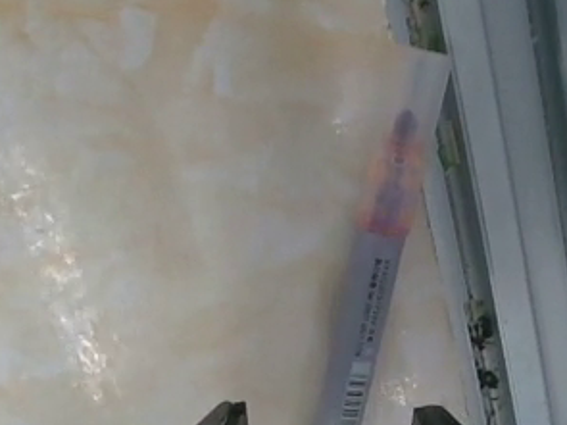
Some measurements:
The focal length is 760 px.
the pale marbled counter at (24,135) depth (from camera) (centimetres): 16.7
pixel (231,120) observed depth (centimetres): 16.7
pixel (39,293) camera range (centimetres): 17.2
distance the grey metal rail at (506,193) to the pale marbled counter at (24,135) (centimetres): 10.8
the grey metal rail at (506,193) distance from viewpoint (centimetres): 17.6
pixel (27,325) camera range (centimetres): 17.3
